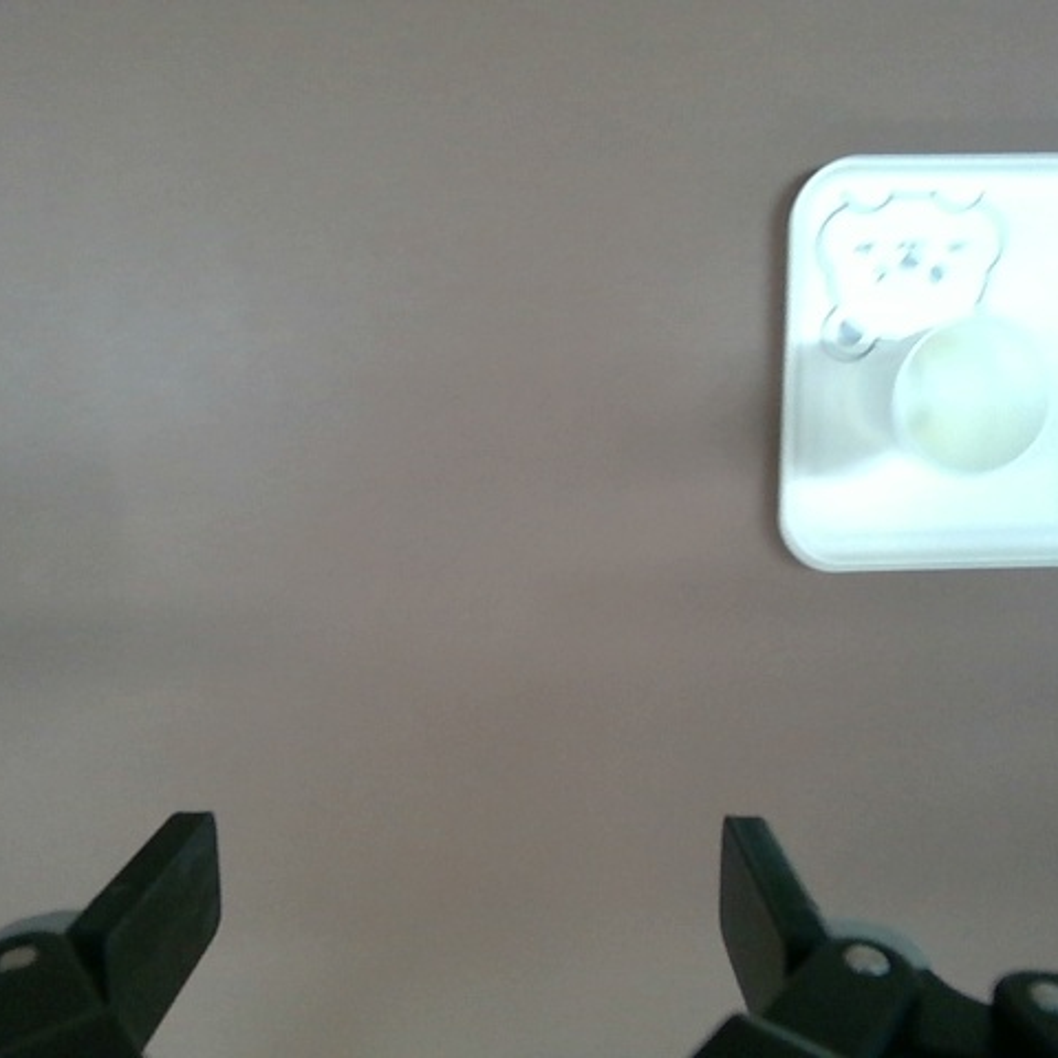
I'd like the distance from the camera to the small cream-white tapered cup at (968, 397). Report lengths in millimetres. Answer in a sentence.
In this image, the depth of the small cream-white tapered cup at (968, 397) is roughly 473 millimetres.
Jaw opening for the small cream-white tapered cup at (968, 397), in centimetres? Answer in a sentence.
The real width of the small cream-white tapered cup at (968, 397) is roughly 8.6 centimetres.
